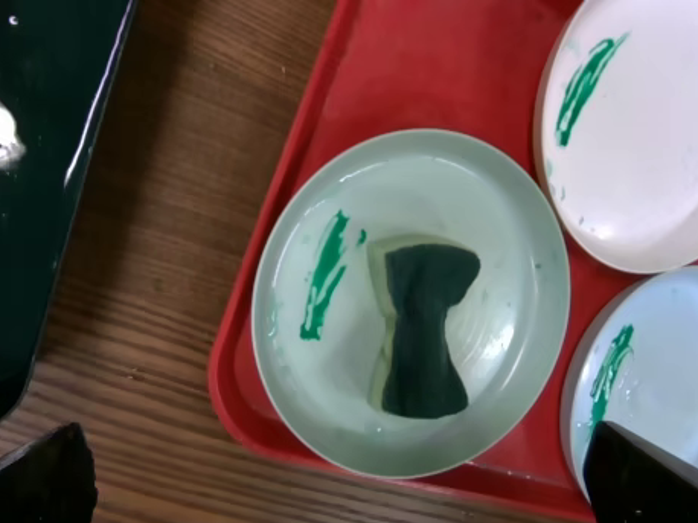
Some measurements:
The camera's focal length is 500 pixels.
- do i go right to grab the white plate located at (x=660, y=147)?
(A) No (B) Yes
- (B)
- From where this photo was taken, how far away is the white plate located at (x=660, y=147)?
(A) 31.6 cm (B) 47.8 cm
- (A)
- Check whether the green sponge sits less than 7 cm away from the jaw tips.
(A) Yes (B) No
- (B)
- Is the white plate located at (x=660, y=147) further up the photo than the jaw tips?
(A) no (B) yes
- (B)
